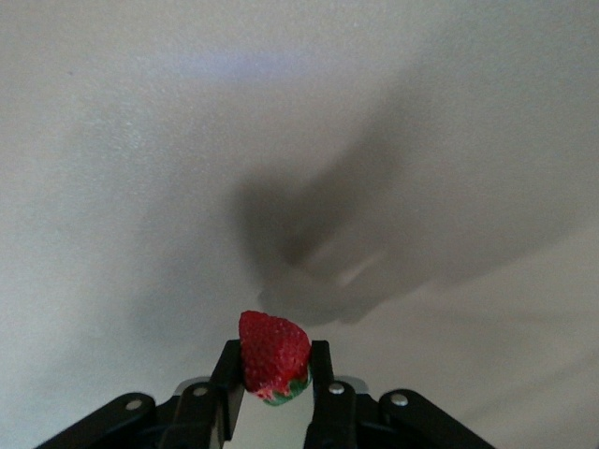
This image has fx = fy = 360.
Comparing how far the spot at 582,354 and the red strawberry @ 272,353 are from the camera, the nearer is the red strawberry @ 272,353.
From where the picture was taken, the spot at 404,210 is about 148mm away.
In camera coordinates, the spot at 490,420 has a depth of 219mm.
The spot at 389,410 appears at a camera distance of 104mm.
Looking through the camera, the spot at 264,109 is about 130mm away.
